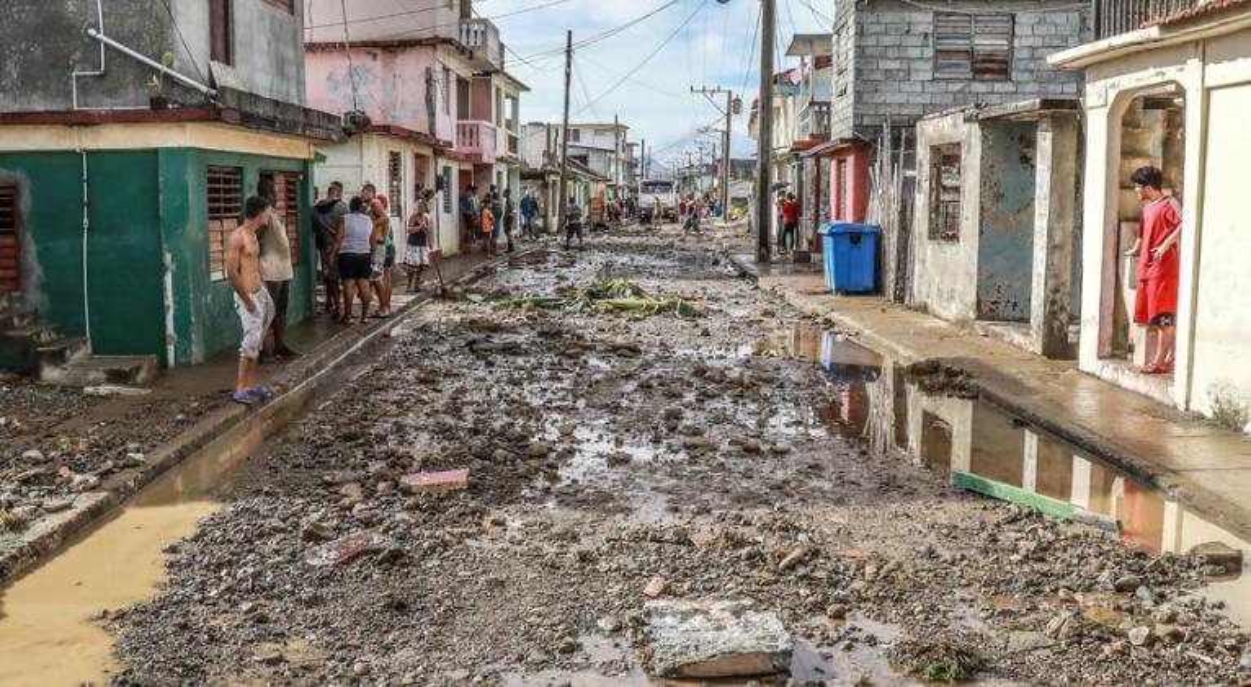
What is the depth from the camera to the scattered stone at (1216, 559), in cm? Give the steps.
Edges: (1190, 548), (1243, 566)
Physical size across the line of sight ≈ 27.9 cm
Size in pixels = √((1243 − 1190)² + (566 − 548)²) = 56 px
Focal length ≈ 1260 px
Depth = focal length × physical size ÷ size in pixels = 1260 × 27.9 ÷ 56 = 627.8 cm
